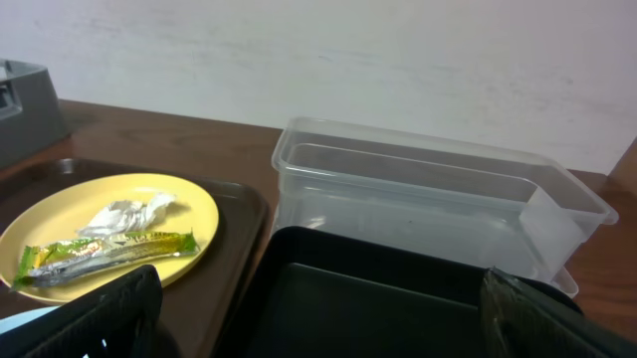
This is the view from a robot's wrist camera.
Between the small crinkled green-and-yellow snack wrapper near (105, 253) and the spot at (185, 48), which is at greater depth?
the spot at (185, 48)
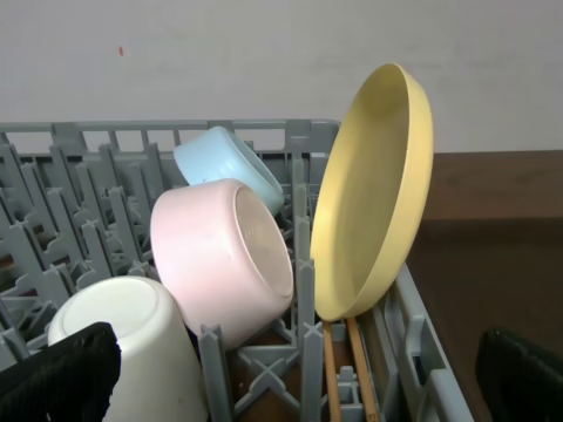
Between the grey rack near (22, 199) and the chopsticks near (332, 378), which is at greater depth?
the grey rack
